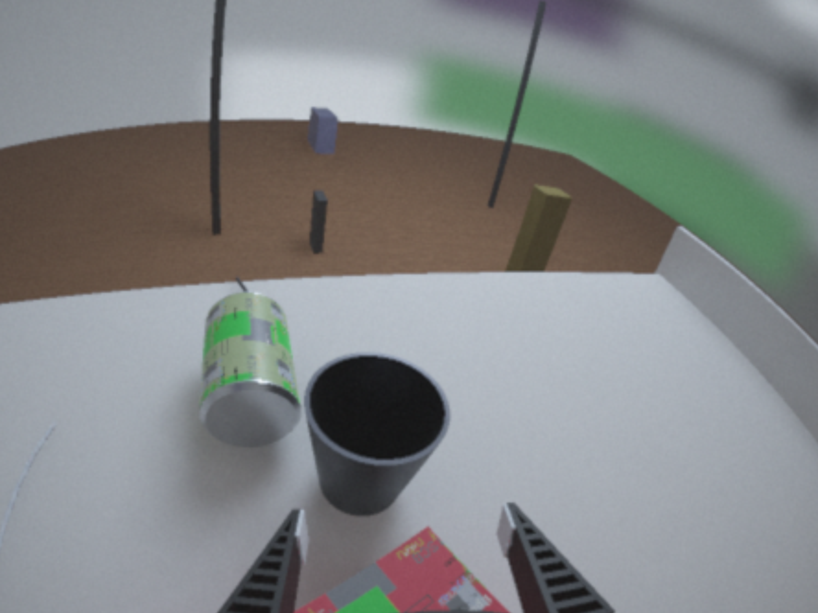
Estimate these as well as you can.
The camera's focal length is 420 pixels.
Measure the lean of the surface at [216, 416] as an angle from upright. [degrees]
0 deg

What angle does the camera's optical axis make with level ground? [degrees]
34 deg

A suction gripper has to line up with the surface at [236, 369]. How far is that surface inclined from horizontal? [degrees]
11 deg

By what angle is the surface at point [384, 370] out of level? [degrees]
82 deg

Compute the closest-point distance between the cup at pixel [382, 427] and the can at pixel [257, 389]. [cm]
2.0 centimetres

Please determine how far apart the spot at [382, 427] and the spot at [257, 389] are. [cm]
9.8 centimetres

